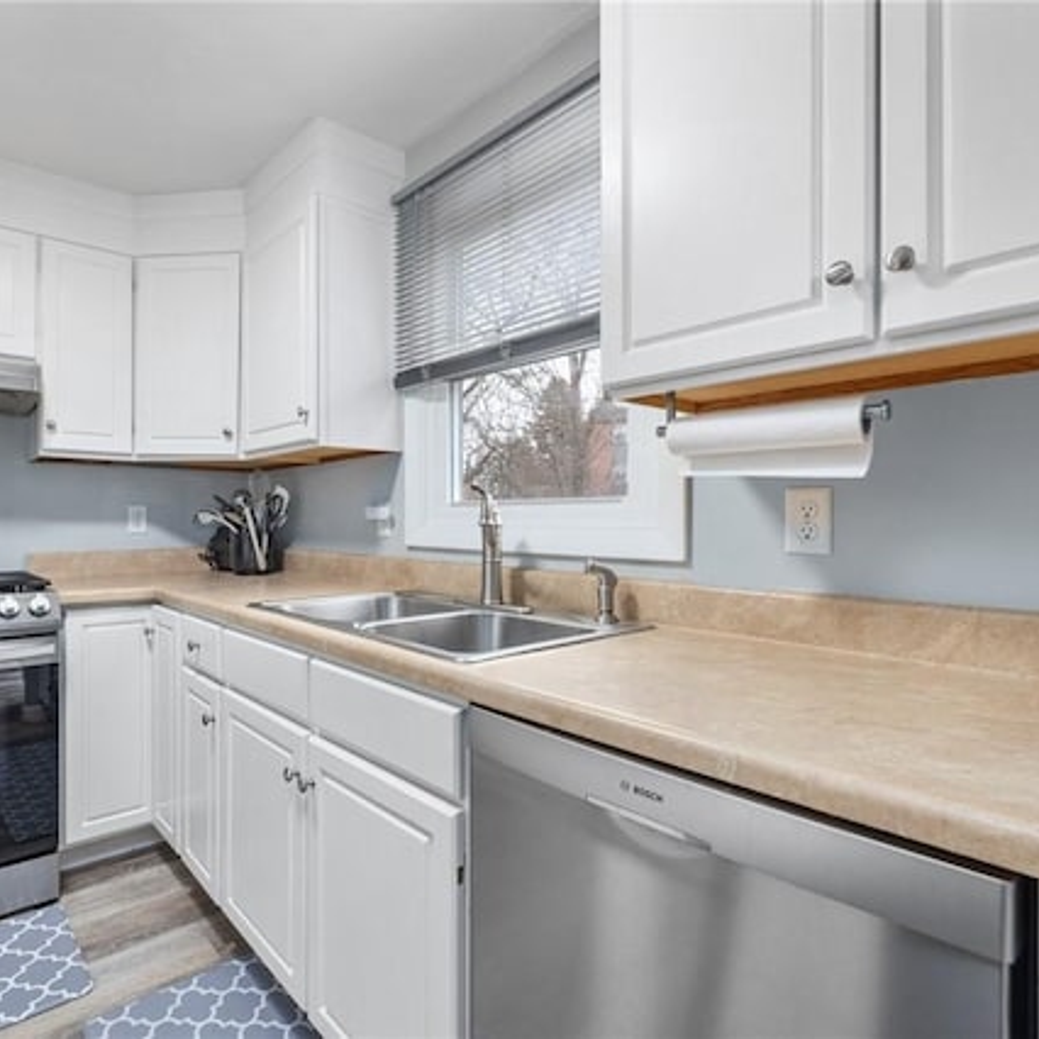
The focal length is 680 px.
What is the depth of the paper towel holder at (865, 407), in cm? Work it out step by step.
Opposite edges: (666, 419), (892, 413)
Physical size: about 32.8 cm
Size in the image = sqrt((892 - 666)^2 + (419 - 413)^2) = 226 px
Distance = focal length * physical size / size in the image = 680 * 32.8 / 226 = 98.7 cm
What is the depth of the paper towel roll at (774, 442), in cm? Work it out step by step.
Opposite edges: (662, 437), (874, 437)
Physical size: about 33.6 cm
Size in the image = 874 - 662 = 212 px
Distance = focal length * physical size / size in the image = 680 * 33.6 / 212 = 107.8 cm
